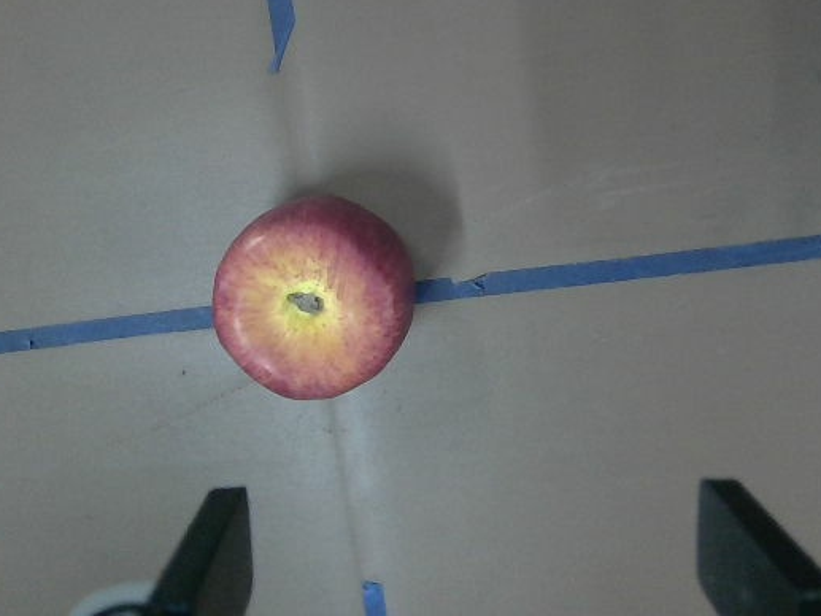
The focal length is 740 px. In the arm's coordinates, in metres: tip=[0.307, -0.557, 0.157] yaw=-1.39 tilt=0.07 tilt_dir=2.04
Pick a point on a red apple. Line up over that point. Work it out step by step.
Red apple: at (313, 283)
Where the gripper would land: (469, 321)
Gap right in the picture: about -0.054 m
Gap up in the picture: about 0.029 m
Picture right, in the arm's axes = (cos(yaw), sin(yaw)) = (cos(-1.39), sin(-1.39)) = (0.180, -0.984)
Picture up, in the arm's axes = (-sin(yaw), cos(yaw)) = (0.984, 0.180)
Move = gap right * picture right + gap up * picture up = -0.054 * (0.180, -0.984) + 0.029 * (0.984, 0.180) = (0.019, 0.058) m
Goal = tip + move = (0.307, -0.557) + (0.019, 0.058) = (0.326, -0.499) m
Length of the move = sqrt(0.019^2 + 0.058^2) = 0.061 m
Lined up to begin with (within 0.02 m)? 0.061 >= 0.02, so no
